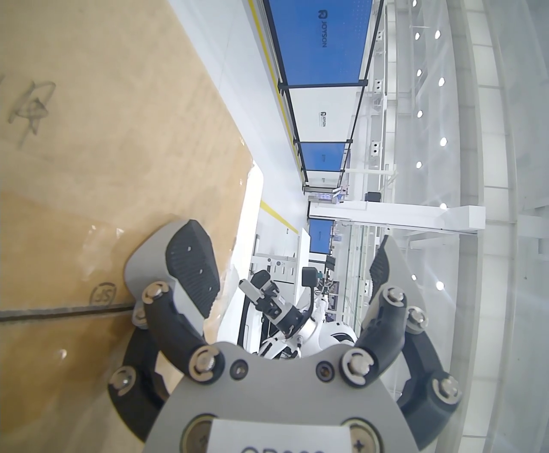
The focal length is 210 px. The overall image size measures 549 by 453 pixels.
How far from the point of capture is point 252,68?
6.126 feet

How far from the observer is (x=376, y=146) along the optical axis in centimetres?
611.7

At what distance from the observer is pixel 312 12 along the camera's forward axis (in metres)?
1.765

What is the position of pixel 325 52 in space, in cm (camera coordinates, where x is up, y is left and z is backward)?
(189.2, -49.4, -214.4)

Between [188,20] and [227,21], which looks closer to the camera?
[188,20]

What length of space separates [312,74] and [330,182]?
361.8 centimetres

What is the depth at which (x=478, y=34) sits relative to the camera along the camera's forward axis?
13.674 ft

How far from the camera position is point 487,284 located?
371.4cm

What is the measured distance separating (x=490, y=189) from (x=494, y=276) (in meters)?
1.761

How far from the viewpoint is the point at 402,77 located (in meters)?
5.951

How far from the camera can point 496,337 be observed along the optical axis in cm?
346.4

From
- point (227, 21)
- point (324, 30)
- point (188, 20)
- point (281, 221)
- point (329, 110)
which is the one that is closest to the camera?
point (188, 20)

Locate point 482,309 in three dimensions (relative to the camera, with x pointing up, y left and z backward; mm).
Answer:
(-1615, -3893, -3660)

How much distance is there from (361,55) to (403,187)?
500.2cm

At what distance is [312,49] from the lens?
213.8 cm

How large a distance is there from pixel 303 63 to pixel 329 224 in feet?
16.424

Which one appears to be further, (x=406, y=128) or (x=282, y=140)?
(x=406, y=128)

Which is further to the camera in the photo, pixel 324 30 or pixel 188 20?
pixel 324 30

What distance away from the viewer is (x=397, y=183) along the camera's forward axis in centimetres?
617.8

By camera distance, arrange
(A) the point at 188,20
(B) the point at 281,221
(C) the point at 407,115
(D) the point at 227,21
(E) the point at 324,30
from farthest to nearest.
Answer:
(C) the point at 407,115 > (B) the point at 281,221 > (E) the point at 324,30 > (D) the point at 227,21 > (A) the point at 188,20

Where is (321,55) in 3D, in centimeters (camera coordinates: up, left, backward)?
(189.3, -45.7, -219.4)

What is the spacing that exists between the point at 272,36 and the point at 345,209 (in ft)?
14.593

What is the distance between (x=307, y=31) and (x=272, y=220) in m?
2.217
